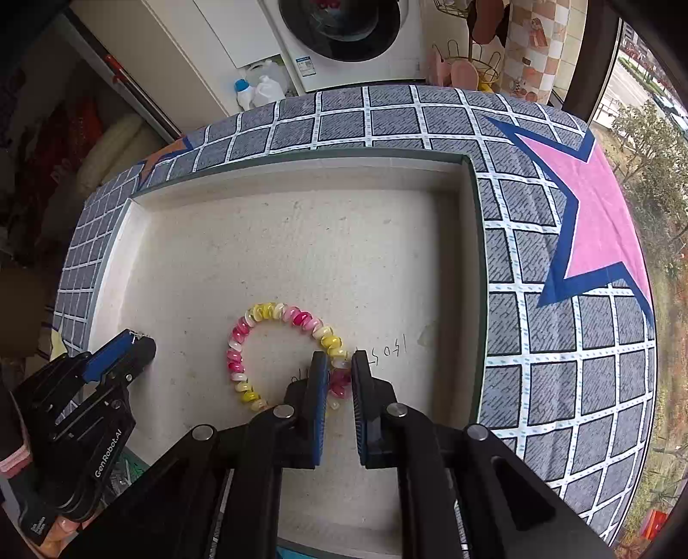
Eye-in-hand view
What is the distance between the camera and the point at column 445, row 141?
157 mm

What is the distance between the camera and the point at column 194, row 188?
174 mm

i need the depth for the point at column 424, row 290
131 mm

